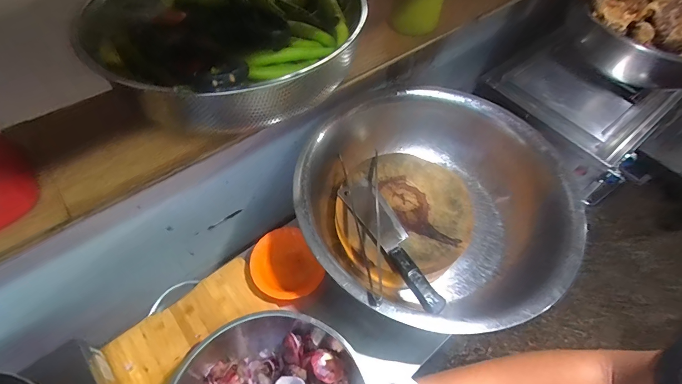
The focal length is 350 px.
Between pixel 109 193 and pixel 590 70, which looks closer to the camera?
pixel 109 193

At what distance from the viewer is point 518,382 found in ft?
1.212

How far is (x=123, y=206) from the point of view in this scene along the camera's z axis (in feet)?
2.792

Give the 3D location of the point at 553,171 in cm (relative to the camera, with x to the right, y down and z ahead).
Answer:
(47.2, -4.6, 76.8)

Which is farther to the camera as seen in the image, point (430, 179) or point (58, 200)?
point (430, 179)

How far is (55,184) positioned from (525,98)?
0.944 metres

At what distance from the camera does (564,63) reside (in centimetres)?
84.6

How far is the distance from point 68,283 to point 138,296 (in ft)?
0.523

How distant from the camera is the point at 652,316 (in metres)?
1.652

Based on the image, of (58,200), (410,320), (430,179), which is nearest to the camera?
(58,200)

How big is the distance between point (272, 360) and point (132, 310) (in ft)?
1.857

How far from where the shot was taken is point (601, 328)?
1612mm

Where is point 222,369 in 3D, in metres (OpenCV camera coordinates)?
(-0.189, 0.283, 0.552)

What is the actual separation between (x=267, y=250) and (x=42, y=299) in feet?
1.977

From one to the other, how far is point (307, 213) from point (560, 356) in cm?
43.6

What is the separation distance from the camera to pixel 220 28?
305 millimetres

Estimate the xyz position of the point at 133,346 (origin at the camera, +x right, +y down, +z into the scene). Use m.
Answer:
(-0.381, 0.285, 0.635)

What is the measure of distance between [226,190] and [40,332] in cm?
56.8

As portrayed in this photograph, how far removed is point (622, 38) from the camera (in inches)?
30.95

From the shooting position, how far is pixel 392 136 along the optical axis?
0.932 metres

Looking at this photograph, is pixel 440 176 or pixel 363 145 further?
pixel 363 145

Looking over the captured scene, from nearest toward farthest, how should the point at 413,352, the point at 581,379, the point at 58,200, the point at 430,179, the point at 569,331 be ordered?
the point at 58,200 → the point at 581,379 → the point at 413,352 → the point at 430,179 → the point at 569,331

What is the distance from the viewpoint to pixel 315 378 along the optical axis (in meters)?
0.555
